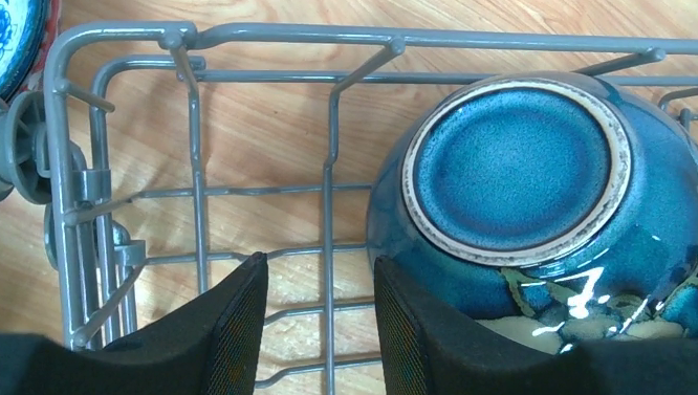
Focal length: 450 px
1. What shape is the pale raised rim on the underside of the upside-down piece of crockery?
A round ring
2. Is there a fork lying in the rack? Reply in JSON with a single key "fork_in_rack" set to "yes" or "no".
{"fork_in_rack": "no"}
3. farther from camera: the bowl at (x=540, y=193) or the surface at (x=374, y=6)?
The surface at (x=374, y=6)
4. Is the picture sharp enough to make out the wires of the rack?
Yes, the rack's wires are clear and easy to make out.
5. Please tell me whether the surface at (x=499, y=127) or the surface at (x=343, y=270) is farther from the camera.
The surface at (x=343, y=270)
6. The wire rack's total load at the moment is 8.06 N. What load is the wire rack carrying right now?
8.06 N
7. Could you check which is nearer to the camera, the surface at (x=402, y=282) or the surface at (x=458, y=56)?
The surface at (x=402, y=282)
8. Range to the surface at (x=3, y=238) (inches)?
Roughly 7.0 inches
